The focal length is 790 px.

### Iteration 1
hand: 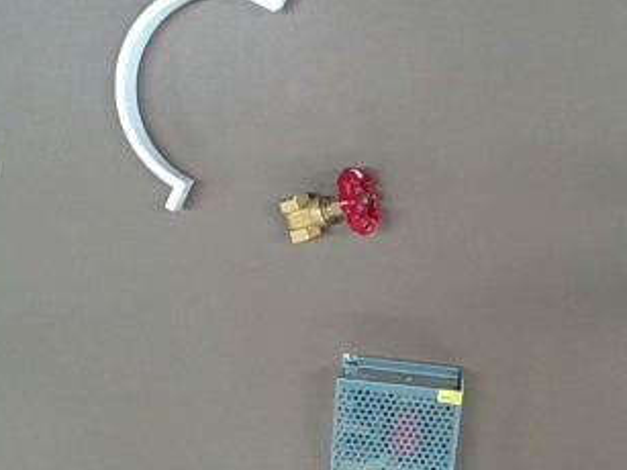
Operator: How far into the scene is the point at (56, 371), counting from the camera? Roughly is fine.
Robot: 27 inches
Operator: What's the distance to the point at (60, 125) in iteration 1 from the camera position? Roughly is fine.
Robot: 26 inches

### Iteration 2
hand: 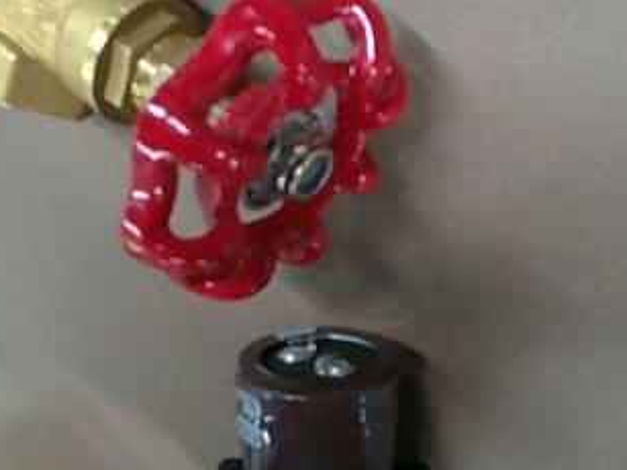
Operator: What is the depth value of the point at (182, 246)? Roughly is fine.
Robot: 4 inches
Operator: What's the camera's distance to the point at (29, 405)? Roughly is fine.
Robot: 7 inches

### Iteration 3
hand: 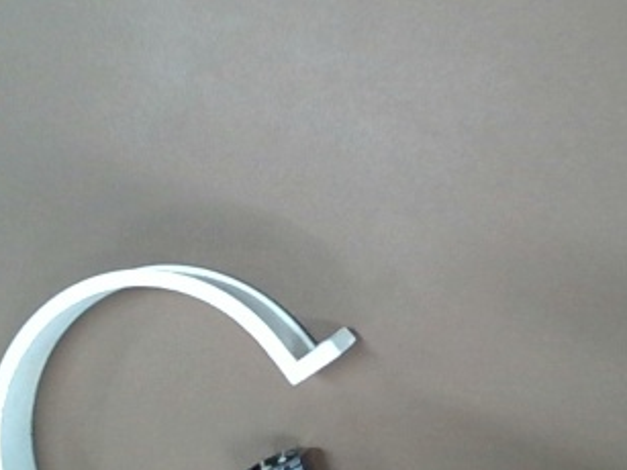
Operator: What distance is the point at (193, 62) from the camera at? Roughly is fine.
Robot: 14 inches
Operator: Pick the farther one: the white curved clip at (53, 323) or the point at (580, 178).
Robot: the white curved clip at (53, 323)
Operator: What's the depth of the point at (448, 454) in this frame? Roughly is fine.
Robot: 13 inches
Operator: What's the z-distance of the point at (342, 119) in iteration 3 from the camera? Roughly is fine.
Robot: 13 inches
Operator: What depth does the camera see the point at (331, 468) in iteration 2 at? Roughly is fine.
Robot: 5 inches
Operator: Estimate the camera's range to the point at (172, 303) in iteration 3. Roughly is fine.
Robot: 14 inches
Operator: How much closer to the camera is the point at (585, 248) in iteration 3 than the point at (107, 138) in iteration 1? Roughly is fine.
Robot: 13 inches
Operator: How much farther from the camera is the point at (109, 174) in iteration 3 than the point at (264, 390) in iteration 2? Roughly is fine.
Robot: 9 inches
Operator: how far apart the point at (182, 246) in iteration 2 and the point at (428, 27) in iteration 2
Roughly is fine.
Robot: 2 inches
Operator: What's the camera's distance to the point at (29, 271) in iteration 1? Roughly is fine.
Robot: 27 inches
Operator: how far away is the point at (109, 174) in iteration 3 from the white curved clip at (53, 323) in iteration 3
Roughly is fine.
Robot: 3 inches
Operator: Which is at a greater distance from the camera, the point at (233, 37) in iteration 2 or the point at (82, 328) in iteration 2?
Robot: the point at (82, 328) in iteration 2
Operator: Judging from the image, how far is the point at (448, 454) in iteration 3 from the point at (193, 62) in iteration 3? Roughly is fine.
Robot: 8 inches
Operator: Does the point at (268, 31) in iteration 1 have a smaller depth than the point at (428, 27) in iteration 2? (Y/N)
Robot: N
